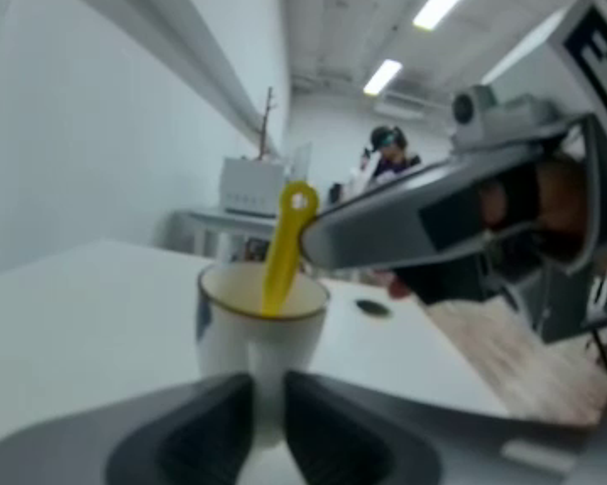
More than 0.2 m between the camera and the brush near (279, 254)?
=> no
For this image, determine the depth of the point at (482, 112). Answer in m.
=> Around 0.114 m.
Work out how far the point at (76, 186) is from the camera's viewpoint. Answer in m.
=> 0.490 m or so.
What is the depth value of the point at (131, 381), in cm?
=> I'd estimate 14.5 cm.
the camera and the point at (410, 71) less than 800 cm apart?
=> yes
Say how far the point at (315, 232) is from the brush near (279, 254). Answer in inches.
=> About 1.0 in.
